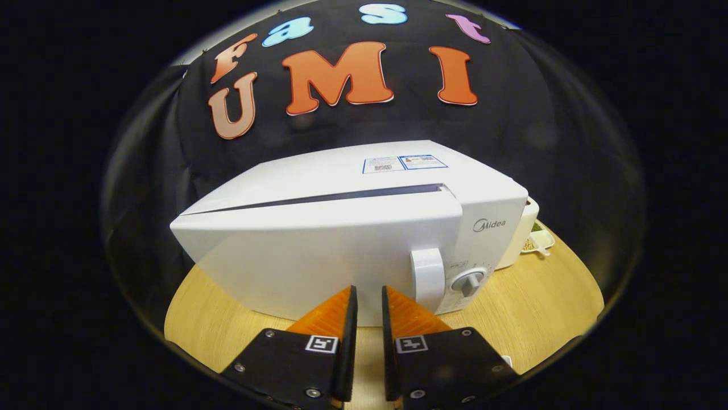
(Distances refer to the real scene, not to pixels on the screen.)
Tell me how far it is between the spot at 344,77 and the spot at 367,98. Roughly is fine. Use a full sentence. Answer: The estimated distance from the spot at 367,98 to the spot at 344,77 is 11 cm.
Give the pixel coordinates of a microwave. Answer: 341,228
Report the depth value at the spot at 336,233. Roughly is fine. Use a full sentence. Answer: The spot at 336,233 is at a depth of 12 cm.
